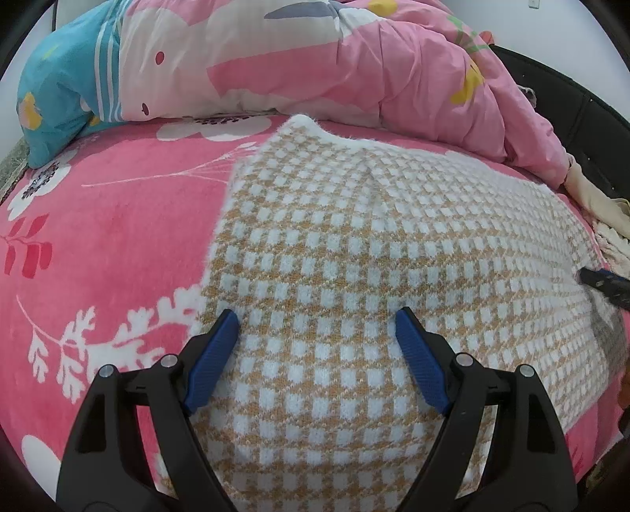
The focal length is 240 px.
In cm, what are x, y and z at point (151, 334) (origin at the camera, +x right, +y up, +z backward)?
(-9.7, -4.9, -11.2)

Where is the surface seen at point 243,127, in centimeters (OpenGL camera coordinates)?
(-10.3, 17.5, -30.1)

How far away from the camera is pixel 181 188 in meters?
0.20

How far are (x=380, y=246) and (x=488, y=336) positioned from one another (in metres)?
0.09

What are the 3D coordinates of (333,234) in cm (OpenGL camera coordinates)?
(0.9, 0.9, -13.3)

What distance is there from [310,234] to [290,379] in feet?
0.25

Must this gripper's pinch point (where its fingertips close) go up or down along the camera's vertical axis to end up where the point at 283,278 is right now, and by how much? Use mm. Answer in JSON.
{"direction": "up", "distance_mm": 21}

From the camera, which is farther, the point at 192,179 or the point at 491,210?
the point at 192,179

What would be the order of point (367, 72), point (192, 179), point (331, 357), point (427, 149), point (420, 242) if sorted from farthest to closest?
point (427, 149)
point (367, 72)
point (192, 179)
point (420, 242)
point (331, 357)

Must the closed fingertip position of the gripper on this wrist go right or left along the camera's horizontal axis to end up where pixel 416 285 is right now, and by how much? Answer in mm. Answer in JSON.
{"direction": "right", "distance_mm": 54}

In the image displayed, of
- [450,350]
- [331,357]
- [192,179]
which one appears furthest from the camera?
[192,179]

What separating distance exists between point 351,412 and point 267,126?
33.4 centimetres

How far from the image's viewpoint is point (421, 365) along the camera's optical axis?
82mm

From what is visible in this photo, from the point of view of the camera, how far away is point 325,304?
11.8 cm

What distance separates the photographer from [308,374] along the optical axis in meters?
0.10

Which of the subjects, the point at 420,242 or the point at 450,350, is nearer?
the point at 450,350

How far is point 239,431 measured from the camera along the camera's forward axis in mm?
79

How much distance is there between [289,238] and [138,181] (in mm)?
207

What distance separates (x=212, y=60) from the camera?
215 mm

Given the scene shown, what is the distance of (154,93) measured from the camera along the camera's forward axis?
0.24m

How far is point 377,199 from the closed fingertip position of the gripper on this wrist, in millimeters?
80

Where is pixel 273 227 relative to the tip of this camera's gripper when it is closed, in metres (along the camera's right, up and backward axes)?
(-0.024, 0.048, -0.004)

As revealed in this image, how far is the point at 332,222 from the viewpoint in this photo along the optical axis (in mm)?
137

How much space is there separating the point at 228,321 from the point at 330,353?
4.8cm

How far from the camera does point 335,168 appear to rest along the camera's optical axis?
6.71 inches

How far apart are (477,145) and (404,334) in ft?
1.27

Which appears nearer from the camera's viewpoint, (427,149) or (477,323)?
(477,323)
